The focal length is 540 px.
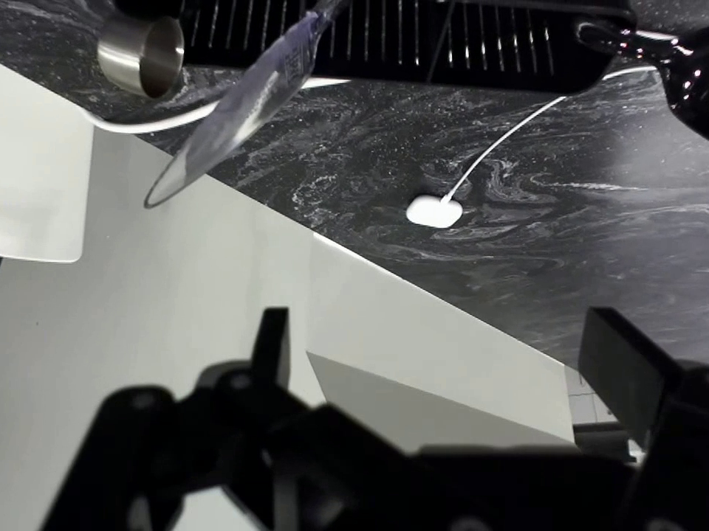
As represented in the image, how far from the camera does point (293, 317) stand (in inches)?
26.91

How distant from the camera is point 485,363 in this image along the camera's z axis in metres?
1.043

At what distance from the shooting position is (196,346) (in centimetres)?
80.2

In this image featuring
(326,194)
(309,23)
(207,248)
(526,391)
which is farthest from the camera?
(526,391)

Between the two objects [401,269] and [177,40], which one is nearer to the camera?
[177,40]

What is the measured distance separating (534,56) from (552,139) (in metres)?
0.234

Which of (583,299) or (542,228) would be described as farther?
(583,299)

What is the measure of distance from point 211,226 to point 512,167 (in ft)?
1.658

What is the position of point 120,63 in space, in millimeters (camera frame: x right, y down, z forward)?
(-119, -103, 271)

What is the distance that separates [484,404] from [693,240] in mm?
452

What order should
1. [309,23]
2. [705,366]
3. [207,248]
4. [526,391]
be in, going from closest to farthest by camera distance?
[309,23] < [207,248] < [526,391] < [705,366]

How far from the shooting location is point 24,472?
3.404ft

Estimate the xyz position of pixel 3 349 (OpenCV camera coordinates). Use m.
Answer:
(-0.898, 0.216, 1.350)

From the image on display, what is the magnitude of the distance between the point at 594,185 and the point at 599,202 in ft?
0.135

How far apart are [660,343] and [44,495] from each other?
4.011ft

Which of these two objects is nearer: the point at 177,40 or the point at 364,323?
the point at 177,40

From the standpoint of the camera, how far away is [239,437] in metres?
0.107

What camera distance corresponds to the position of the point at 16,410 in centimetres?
115.9

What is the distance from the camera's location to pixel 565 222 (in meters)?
0.695

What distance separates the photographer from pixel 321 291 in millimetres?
721

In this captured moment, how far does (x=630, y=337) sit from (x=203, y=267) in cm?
78.5

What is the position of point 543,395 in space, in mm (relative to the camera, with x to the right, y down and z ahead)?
(413, 285, 1204)

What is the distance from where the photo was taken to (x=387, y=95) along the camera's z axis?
1.618 feet
